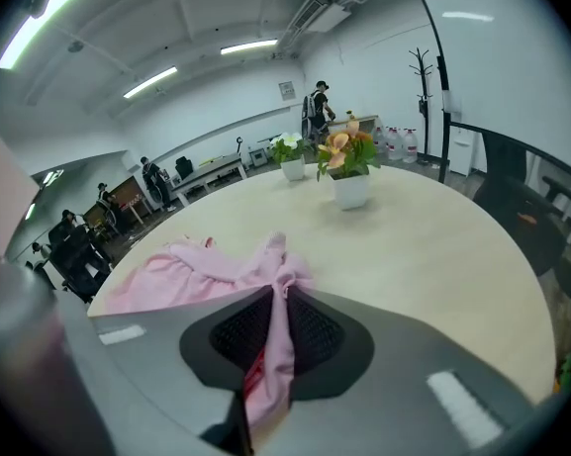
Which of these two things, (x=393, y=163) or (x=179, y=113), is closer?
(x=393, y=163)

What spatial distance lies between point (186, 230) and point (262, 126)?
460.6 cm

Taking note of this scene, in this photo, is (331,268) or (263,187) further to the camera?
(263,187)

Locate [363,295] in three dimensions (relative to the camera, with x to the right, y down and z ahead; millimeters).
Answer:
(87, 77, 153)

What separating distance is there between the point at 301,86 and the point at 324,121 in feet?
8.161

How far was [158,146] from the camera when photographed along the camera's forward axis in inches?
122.77

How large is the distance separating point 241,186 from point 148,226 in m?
4.181

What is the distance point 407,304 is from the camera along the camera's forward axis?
0.416 feet

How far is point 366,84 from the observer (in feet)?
6.382

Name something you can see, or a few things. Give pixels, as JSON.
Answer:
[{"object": "fabric", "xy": [278, 331]}]

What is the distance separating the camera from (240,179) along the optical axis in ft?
12.053

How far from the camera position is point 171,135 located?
3.106 meters

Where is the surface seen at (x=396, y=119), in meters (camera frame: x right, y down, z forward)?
(1.968, -1.860, 1.876)

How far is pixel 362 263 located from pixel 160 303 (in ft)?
0.880

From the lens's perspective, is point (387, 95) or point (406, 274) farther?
point (387, 95)

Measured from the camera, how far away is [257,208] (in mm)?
389

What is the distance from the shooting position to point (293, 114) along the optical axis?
12.811ft

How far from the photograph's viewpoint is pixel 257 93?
3264mm
